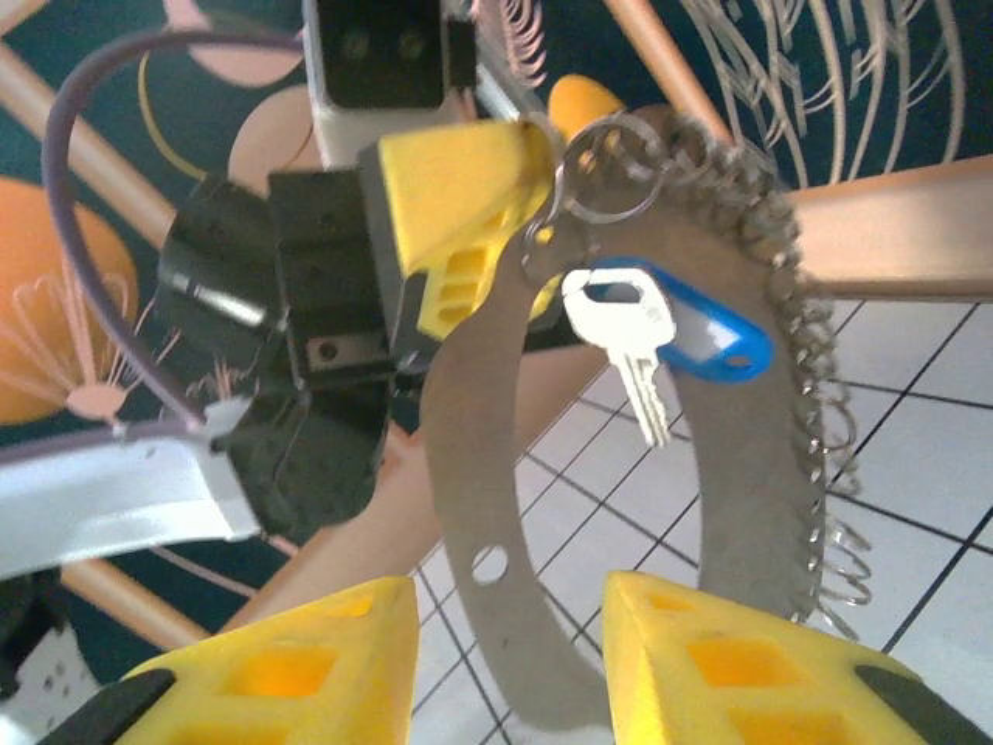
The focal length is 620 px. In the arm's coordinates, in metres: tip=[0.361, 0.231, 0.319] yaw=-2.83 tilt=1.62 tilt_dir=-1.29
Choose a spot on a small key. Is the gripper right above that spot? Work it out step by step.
Small key: at (601, 322)
Going straight down, the gripper lands: below the picture
Gap right in the picture: about 0.031 m
Gap up in the picture: about 0.089 m
Picture right, in the arm's axes = (cos(yaw), sin(yaw)) = (cos(-2.83), sin(-2.83)) = (-0.952, -0.307)
Picture up, in the arm's axes = (-sin(yaw), cos(yaw)) = (0.307, -0.952)
Move = gap right * picture right + gap up * picture up = 0.031 * (-0.952, -0.307) + 0.089 * (0.307, -0.952) = (-0.002, -0.094) m
Target = tip + move = (0.361, 0.231) + (-0.002, -0.094) = (0.359, 0.137) m
Distance to move = sqrt((-0.002)^2 + (-0.094)^2) = 0.094 m
Lined up (within 0.02 m)? 0.094 >= 0.02, so no
